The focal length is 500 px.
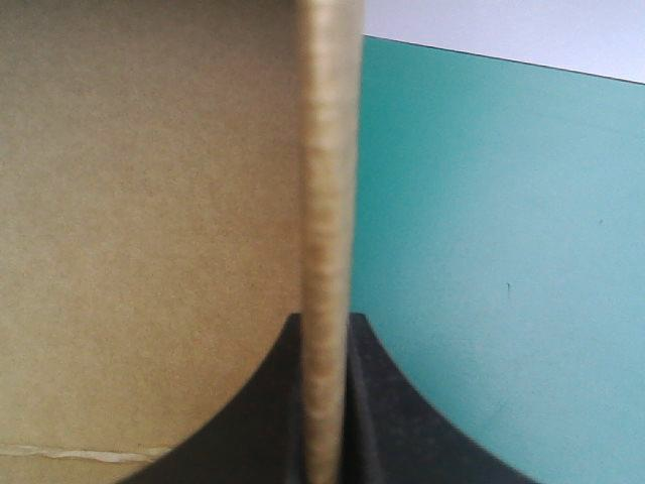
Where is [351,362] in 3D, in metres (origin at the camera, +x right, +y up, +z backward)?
(0.006, -0.027, -0.094)

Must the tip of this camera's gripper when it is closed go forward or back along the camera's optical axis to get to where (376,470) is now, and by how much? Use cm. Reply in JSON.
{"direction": "back", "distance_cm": 6.1}

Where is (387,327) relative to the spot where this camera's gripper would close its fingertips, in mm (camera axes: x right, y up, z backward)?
(52, -56, -281)

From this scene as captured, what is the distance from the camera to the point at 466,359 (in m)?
0.377

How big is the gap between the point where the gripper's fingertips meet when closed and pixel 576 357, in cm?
30.4

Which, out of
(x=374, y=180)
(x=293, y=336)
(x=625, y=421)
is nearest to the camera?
(x=293, y=336)

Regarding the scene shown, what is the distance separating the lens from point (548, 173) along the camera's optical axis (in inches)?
16.64

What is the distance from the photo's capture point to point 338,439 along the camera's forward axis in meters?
0.090

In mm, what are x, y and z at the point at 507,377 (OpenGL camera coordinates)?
(135, -115, -364)

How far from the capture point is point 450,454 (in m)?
0.066

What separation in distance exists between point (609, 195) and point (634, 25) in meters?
0.177

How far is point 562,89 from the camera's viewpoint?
454 millimetres

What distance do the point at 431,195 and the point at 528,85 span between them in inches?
5.54

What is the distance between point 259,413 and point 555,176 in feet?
1.332

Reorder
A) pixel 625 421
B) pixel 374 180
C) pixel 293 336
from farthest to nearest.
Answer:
pixel 374 180
pixel 625 421
pixel 293 336

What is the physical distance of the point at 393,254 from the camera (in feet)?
1.407

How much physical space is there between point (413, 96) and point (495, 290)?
21.1 cm

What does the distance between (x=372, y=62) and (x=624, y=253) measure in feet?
0.984

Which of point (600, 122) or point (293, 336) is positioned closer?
point (293, 336)

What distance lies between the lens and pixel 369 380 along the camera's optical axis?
0.088 m

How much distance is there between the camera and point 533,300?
1.254ft

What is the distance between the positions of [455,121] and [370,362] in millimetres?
410

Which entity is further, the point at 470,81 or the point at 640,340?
the point at 470,81

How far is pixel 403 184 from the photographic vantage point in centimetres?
45.6

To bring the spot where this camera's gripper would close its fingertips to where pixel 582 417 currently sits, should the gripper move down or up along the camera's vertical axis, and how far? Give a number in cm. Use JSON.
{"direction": "down", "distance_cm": 10.3}

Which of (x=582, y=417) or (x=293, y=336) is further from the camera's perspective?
(x=582, y=417)

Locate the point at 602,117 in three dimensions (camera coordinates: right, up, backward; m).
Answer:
(0.241, 0.087, -0.432)
